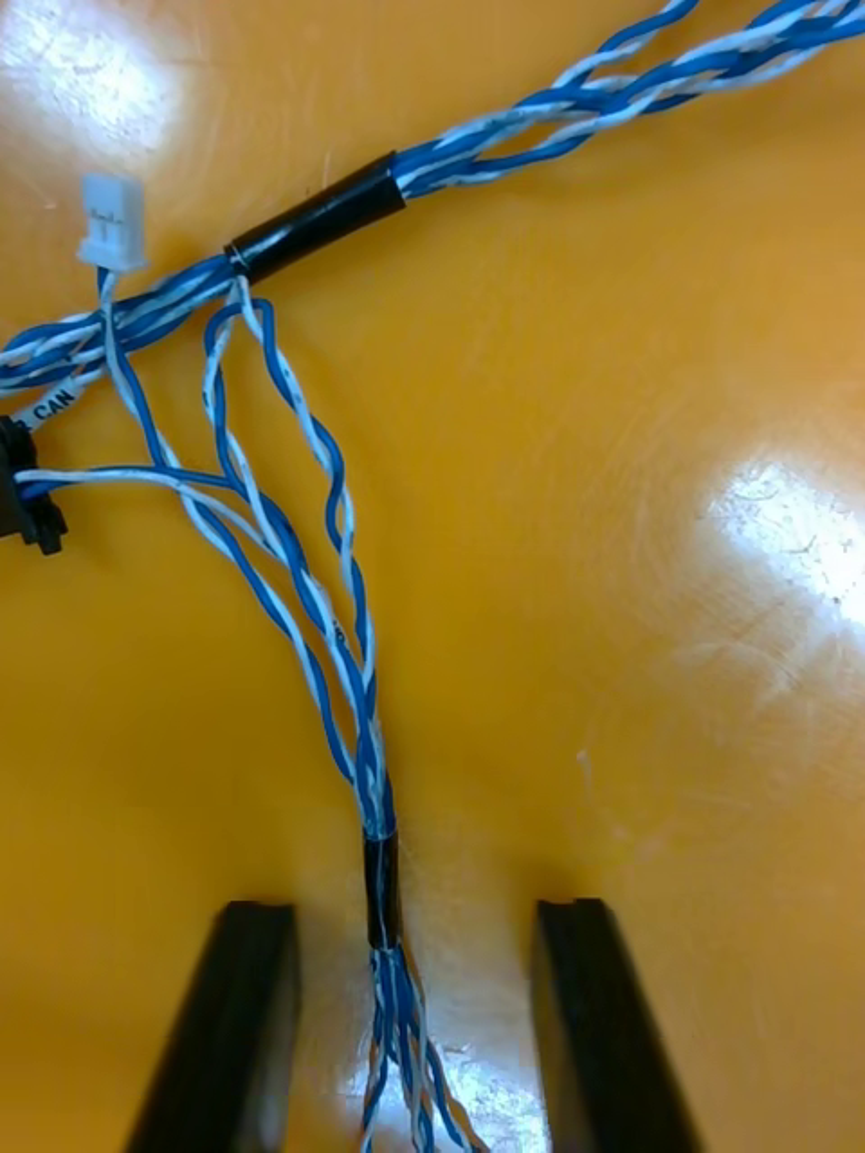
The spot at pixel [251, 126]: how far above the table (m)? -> Its height is 0.000 m.
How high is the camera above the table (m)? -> It's 0.088 m up.
